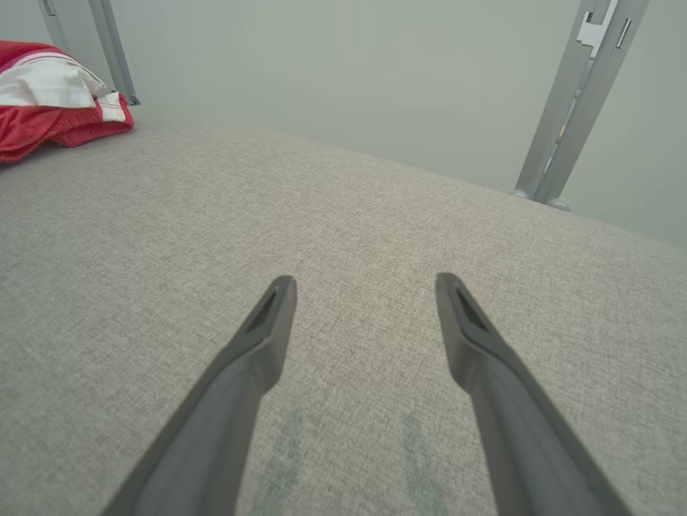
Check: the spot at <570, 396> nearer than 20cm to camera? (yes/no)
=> Yes
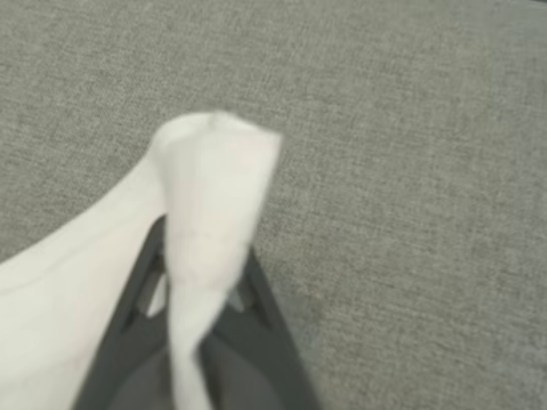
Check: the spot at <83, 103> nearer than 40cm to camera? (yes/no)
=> Yes
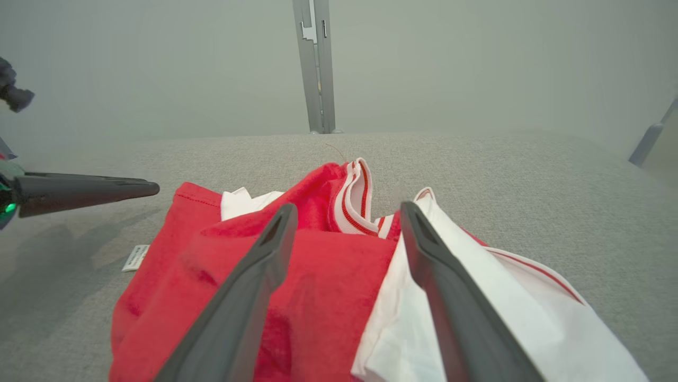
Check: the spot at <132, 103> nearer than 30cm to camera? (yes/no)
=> No
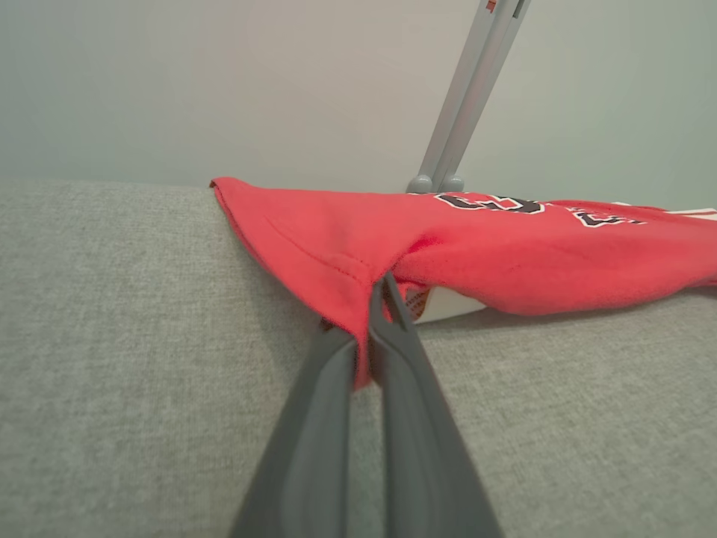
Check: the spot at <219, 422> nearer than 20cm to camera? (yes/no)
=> Yes
